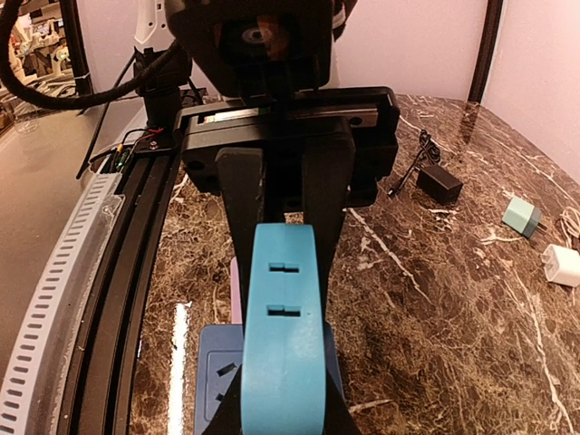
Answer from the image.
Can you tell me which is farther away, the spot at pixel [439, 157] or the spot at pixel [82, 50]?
the spot at pixel [82, 50]
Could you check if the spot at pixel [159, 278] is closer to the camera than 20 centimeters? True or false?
false
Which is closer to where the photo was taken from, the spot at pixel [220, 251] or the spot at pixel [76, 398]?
the spot at pixel [76, 398]
